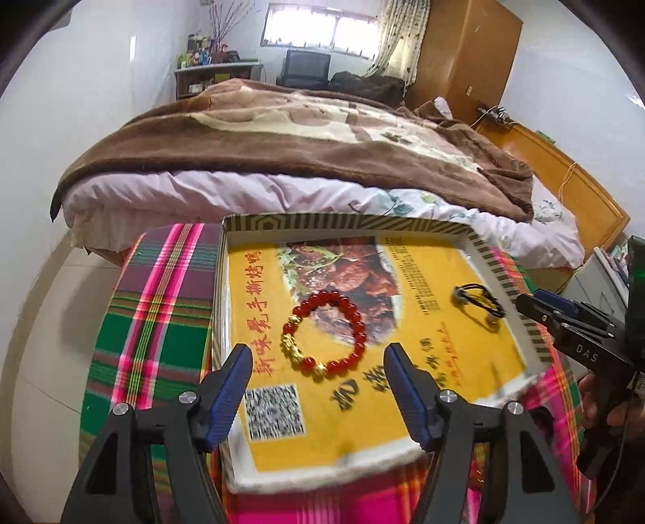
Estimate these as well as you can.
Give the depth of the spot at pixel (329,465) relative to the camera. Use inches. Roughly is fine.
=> about 5 in
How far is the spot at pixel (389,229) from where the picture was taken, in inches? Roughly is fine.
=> about 11 in
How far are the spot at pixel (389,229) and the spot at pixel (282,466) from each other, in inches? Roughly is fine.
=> about 10 in
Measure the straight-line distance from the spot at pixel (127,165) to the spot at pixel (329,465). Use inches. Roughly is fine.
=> about 23 in
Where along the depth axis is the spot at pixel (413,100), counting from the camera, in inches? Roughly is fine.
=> about 70 in
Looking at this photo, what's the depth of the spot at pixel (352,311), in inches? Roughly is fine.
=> about 8 in
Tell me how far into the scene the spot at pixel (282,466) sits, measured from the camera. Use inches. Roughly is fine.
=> about 5 in
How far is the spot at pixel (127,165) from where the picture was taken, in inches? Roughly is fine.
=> about 14 in
